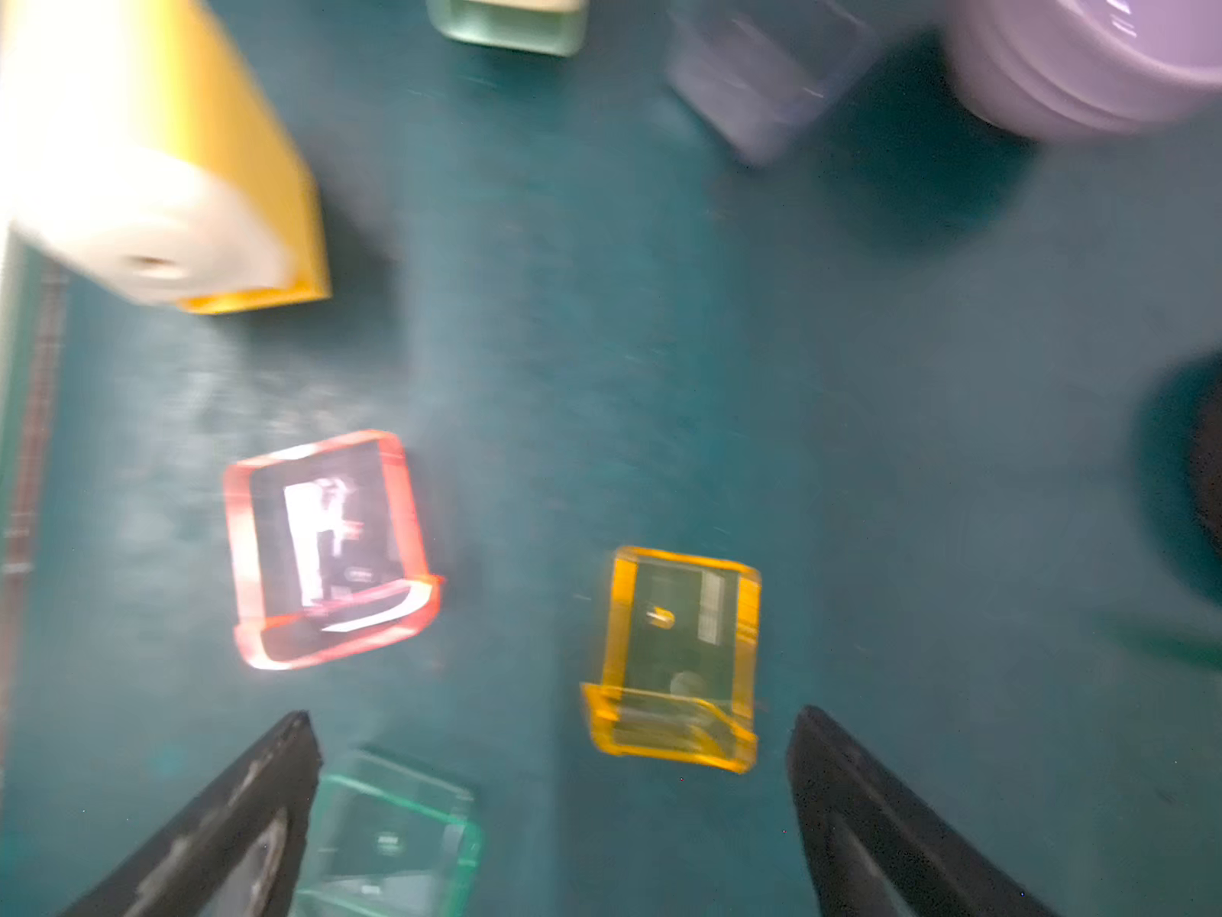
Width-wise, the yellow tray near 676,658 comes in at six centimetres.
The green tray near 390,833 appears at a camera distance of eighteen centimetres.
